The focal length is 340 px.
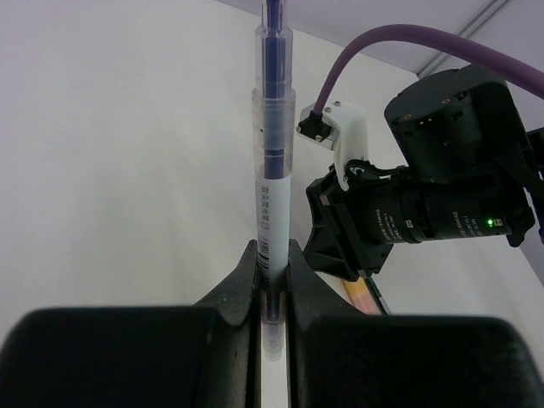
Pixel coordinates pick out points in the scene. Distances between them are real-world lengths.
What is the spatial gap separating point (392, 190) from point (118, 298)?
23.3 cm

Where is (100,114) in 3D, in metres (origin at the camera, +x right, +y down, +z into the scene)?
(-0.175, -0.091, 0.344)

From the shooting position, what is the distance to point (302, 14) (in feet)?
2.155

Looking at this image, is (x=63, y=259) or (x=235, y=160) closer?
(x=63, y=259)

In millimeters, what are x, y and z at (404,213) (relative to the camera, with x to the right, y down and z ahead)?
(100, 7, 253)

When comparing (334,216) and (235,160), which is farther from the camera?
(235,160)

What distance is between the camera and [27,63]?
331 millimetres

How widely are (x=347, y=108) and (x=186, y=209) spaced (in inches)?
7.16

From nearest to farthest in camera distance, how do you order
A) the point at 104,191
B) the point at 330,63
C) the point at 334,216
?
the point at 334,216
the point at 104,191
the point at 330,63

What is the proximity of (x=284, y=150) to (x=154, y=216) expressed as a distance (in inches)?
10.24

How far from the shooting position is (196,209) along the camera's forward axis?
1.134ft

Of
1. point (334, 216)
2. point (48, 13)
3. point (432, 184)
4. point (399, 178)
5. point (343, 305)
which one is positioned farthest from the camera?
point (48, 13)

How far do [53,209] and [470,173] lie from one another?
0.313 meters

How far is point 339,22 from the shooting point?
701 mm

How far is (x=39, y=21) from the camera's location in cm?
36.3

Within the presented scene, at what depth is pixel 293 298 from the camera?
8.5 centimetres

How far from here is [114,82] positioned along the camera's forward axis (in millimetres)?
372

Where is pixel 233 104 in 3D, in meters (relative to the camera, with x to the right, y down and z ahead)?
(-0.052, -0.133, 0.452)

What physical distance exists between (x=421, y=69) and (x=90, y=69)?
0.835 m

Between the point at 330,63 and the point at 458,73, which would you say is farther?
the point at 330,63

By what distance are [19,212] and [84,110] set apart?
12.4 centimetres

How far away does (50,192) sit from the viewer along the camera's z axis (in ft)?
0.929

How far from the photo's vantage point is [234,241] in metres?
0.349
